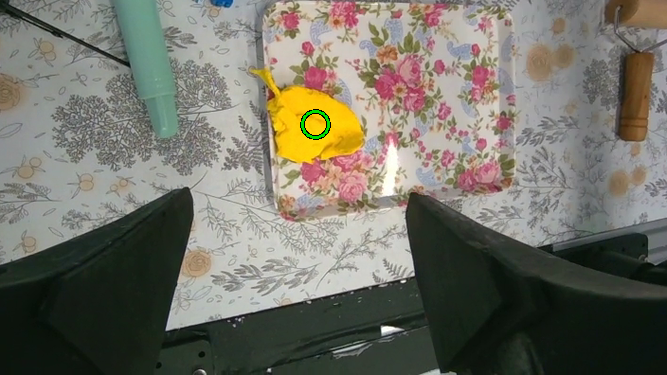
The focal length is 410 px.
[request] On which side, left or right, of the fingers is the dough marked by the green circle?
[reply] right
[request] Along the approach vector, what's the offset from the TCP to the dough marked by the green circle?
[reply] 19.3 cm
